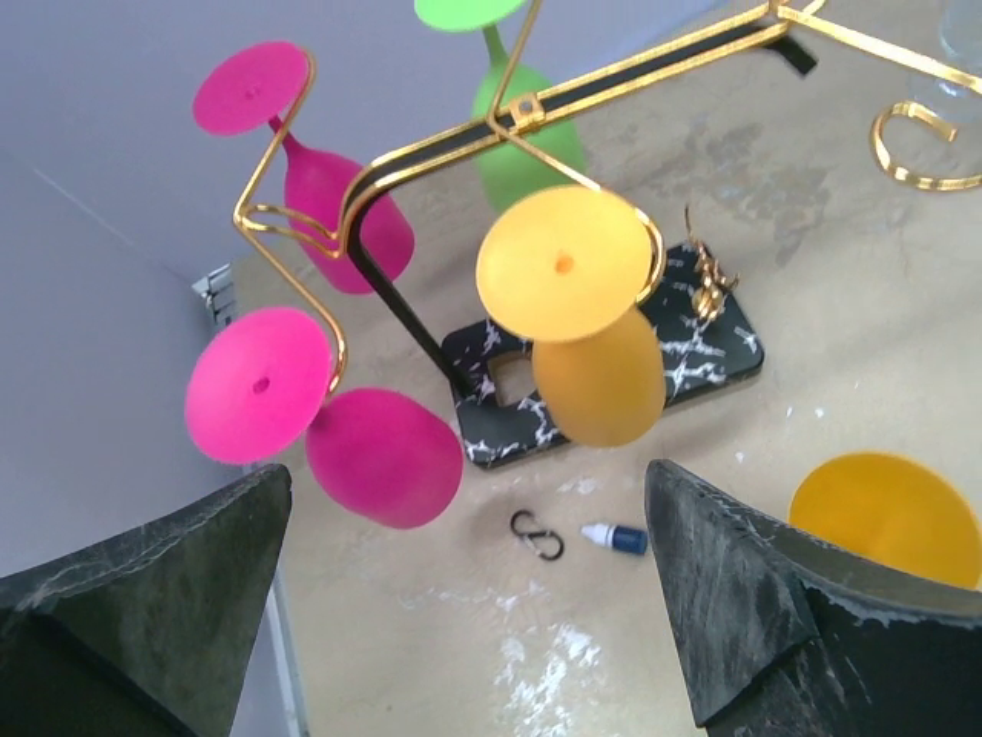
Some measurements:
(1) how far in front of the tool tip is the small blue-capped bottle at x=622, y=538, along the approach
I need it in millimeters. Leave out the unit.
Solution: 134
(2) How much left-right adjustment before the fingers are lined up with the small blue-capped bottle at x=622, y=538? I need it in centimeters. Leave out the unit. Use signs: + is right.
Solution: 10.4
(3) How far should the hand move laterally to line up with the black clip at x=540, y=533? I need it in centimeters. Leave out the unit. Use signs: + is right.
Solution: 4.4
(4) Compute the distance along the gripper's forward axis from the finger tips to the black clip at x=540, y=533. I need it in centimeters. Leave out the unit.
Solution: 15.3
